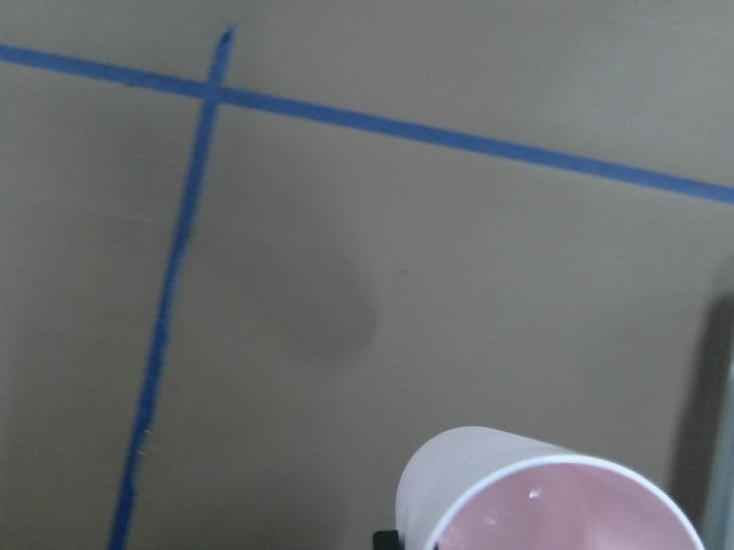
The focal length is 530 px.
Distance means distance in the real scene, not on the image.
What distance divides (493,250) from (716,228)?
14.2 centimetres

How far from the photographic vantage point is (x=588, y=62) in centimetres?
32.9

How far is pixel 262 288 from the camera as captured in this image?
31.8 cm

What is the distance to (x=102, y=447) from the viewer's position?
0.312 meters

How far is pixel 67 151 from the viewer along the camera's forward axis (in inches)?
12.32

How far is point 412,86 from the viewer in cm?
32.4

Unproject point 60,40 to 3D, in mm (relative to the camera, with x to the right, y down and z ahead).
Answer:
(-181, -140, 313)

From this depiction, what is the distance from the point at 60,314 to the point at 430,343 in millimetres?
219

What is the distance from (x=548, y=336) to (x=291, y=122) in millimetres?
203

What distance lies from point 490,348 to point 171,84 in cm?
24.8

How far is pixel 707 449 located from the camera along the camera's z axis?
0.330m

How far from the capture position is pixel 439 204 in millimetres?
324

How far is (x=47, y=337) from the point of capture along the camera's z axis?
0.311m

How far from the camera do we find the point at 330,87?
0.321 meters

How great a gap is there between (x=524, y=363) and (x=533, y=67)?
7.18 inches

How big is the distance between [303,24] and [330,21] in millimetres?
17

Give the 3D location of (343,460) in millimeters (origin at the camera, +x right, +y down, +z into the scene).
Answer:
(-14, 109, 319)

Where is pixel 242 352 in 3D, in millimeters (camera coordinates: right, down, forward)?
(-74, 44, 317)
